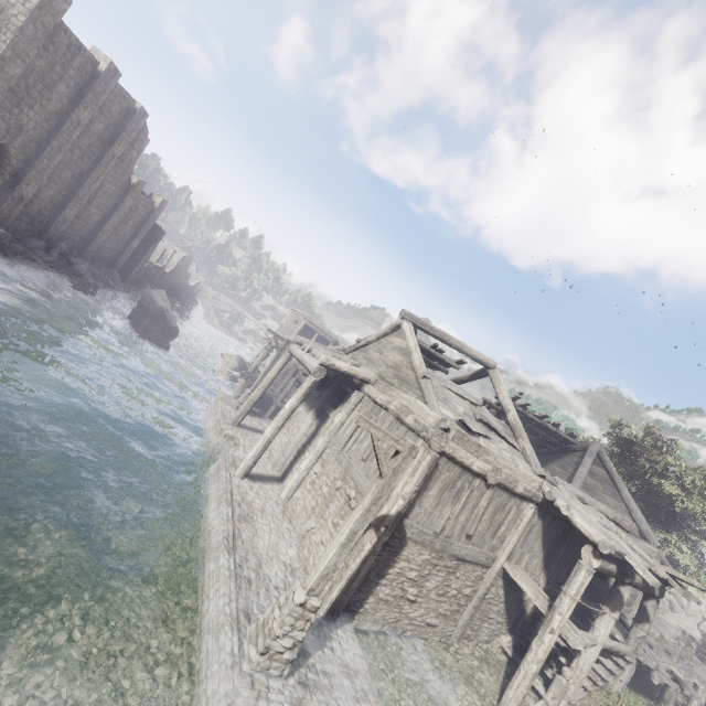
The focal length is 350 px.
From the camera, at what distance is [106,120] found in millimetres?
24625

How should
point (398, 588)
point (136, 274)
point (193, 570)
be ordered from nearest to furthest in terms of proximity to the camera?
point (193, 570), point (398, 588), point (136, 274)

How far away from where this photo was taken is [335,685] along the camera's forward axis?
7.45 m

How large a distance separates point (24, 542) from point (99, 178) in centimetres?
2904

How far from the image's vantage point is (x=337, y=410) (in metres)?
14.5

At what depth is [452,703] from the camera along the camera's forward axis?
9.20 metres

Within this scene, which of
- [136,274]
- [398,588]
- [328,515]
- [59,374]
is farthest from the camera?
[136,274]

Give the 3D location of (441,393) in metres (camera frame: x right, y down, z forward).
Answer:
(2.82, 1.28, 11.20)

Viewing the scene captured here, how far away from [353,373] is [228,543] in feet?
22.5

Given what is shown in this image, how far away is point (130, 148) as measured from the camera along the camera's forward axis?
28250mm

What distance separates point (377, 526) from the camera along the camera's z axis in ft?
30.4

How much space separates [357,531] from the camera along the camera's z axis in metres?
6.97

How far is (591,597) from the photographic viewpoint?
14062 mm

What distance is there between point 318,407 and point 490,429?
7139 mm

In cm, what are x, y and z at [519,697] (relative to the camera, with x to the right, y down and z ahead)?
(443, 921, 943)

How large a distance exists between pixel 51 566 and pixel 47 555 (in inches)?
11.5

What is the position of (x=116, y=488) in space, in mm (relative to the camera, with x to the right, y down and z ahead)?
(-6834, 3903, 10195)

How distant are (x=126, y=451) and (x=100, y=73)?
2397cm

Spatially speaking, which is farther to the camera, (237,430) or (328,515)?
(237,430)

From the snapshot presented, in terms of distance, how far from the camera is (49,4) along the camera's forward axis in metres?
17.2

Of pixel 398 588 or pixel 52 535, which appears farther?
pixel 398 588

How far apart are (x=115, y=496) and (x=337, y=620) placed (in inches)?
273

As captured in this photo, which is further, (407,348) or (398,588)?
(407,348)
